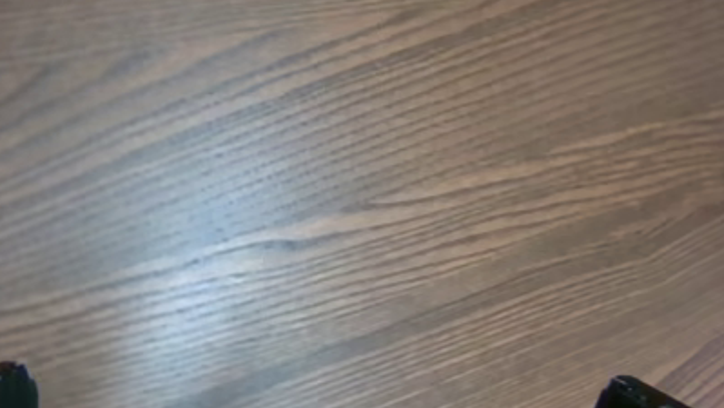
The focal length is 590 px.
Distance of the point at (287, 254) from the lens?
Roughly 13.2 in.

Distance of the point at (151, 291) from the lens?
Roughly 12.0 in.

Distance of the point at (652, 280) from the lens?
Roughly 17.1 in.

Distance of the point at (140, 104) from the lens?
Roughly 12.6 in.

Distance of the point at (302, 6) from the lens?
Roughly 14.7 in.

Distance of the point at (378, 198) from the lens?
Roughly 14.4 in.

